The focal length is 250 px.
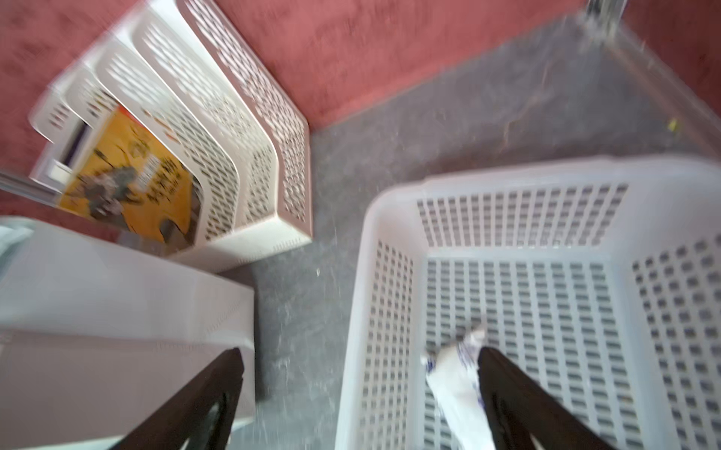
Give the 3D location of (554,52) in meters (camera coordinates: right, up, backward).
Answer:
(0.288, 0.226, -0.364)

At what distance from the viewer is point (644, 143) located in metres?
0.279

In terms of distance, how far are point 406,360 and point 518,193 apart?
0.196 metres

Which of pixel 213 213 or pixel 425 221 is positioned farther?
pixel 213 213

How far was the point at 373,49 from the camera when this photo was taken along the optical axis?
428mm

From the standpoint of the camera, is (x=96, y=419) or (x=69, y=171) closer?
(x=96, y=419)

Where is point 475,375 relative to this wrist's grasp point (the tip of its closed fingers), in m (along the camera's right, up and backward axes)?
(0.116, -0.091, -0.151)

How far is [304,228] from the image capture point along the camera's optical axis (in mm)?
404

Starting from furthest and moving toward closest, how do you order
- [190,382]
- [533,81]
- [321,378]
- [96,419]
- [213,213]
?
[213,213] > [533,81] > [321,378] > [96,419] > [190,382]

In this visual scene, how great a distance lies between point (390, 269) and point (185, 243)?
14.48 inches

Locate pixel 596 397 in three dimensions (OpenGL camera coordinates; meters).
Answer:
(0.211, -0.146, -0.221)

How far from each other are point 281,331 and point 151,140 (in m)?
0.342

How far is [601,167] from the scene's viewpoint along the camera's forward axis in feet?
0.637

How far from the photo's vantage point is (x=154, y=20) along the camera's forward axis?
34.5 centimetres

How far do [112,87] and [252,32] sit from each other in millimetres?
208

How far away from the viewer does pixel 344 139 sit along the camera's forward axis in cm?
47.9

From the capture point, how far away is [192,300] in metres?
0.324

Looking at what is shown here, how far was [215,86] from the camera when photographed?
1.402 ft

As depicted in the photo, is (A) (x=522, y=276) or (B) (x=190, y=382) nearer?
(B) (x=190, y=382)

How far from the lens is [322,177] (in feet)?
1.517

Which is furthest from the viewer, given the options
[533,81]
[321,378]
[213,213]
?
[213,213]

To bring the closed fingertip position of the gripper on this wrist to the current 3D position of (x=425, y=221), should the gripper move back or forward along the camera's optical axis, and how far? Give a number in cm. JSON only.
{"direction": "forward", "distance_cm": 18.6}

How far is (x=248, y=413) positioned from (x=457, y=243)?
1.099ft

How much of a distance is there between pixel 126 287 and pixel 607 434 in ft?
1.539

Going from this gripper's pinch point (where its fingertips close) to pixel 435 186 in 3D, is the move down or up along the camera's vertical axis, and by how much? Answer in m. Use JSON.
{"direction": "up", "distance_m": 0.082}

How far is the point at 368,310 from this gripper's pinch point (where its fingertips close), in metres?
0.150

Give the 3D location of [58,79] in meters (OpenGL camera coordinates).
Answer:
(-0.500, 0.220, -0.422)
